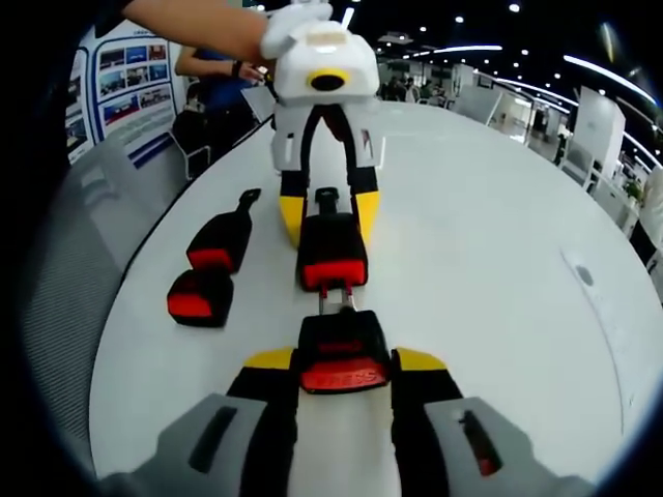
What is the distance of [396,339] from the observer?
0.139 m

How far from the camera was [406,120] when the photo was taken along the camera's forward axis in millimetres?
674

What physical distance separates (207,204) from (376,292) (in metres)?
0.276

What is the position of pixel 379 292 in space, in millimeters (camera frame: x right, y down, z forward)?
(31, 31, 168)

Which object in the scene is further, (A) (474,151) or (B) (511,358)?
(A) (474,151)

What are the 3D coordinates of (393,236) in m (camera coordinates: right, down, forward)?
(0.053, -0.017, 0.213)

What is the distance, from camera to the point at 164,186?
1.401 m

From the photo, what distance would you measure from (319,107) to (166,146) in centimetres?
213.5

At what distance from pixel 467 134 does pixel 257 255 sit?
2.612ft

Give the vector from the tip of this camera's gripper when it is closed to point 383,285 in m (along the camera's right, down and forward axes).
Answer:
(0.031, -0.036, 0.047)

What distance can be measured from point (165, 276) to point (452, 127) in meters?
0.925

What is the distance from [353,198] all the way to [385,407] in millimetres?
161

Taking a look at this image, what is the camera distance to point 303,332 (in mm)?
116

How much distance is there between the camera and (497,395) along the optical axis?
0.097 metres

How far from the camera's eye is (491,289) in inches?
6.32

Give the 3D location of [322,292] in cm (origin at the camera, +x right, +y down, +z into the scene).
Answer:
(-1.2, 2.9, 15.9)

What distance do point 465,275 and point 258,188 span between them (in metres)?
0.280

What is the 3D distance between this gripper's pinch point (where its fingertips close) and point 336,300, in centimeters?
4.4

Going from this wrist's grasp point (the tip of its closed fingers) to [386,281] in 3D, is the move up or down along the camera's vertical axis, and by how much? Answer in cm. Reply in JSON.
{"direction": "up", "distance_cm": 3.9}

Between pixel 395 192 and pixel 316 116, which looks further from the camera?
pixel 395 192

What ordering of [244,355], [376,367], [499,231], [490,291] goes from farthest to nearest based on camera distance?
[499,231]
[490,291]
[244,355]
[376,367]

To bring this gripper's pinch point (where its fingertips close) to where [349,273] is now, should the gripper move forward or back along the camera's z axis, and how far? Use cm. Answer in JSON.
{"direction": "forward", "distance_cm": 3.0}

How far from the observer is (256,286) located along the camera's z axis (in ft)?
0.572

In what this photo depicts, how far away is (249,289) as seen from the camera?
172mm

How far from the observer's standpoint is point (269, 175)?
1.087 ft

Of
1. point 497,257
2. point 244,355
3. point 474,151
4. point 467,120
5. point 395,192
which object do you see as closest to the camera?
point 244,355
